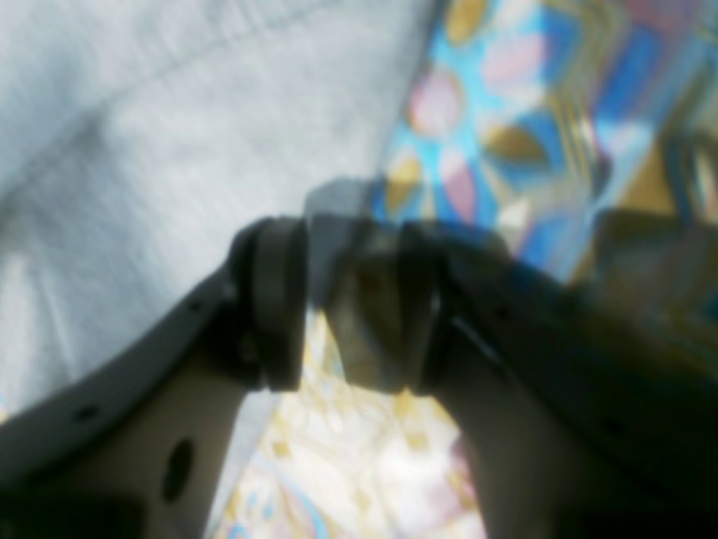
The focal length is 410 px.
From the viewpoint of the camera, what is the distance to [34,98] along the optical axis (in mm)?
153

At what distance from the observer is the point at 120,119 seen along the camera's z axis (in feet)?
0.47

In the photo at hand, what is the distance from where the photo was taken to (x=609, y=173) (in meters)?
0.10

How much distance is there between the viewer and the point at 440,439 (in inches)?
5.10

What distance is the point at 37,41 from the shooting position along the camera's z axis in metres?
0.15

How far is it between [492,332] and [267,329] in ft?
0.15

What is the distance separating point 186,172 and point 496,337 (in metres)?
0.12

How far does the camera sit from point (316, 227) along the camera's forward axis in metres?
0.13

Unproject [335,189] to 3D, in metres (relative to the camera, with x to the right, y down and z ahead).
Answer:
(-0.007, -0.024, 0.124)

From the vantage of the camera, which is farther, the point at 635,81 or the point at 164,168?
the point at 164,168

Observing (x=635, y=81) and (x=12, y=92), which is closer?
(x=635, y=81)

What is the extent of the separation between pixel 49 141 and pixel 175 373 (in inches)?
5.72

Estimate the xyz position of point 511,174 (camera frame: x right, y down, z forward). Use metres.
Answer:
(0.040, -0.025, 0.109)

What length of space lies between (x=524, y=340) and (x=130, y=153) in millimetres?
143

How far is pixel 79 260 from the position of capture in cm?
16.3

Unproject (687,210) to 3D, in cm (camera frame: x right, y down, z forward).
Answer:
(7.7, -1.4, 9.8)

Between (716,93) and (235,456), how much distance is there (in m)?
0.18

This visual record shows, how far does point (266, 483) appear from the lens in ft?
0.51

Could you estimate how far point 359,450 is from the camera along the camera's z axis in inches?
5.51

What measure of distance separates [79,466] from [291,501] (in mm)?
125

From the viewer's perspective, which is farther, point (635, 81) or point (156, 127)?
point (156, 127)
